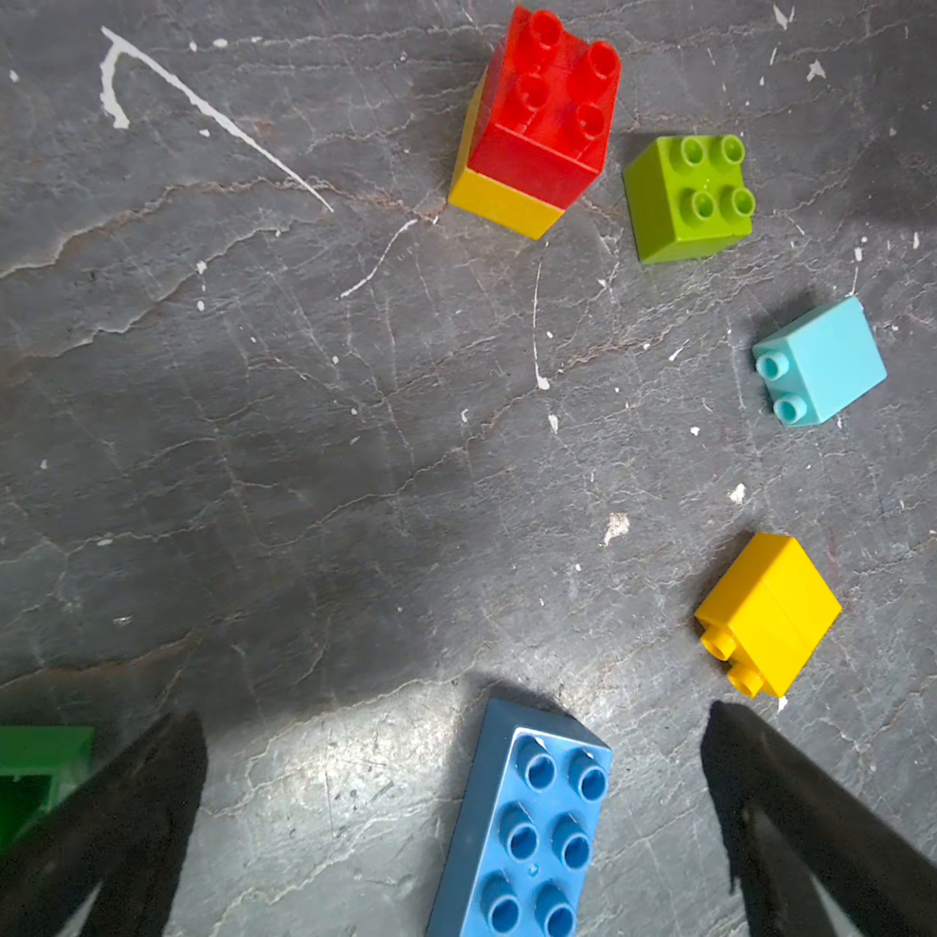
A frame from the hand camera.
Which do the jaws come closer to, the yellow brick at x=771, y=610 or the green brick at x=693, y=206? yellow brick
In the direction the fingers point, how far is the light blue lego brick at x=543, y=766 ahead of the jaws in m? Just the number. 0.025
Relative to my gripper, is the light blue lego brick at x=543, y=766 on the left or the right? right
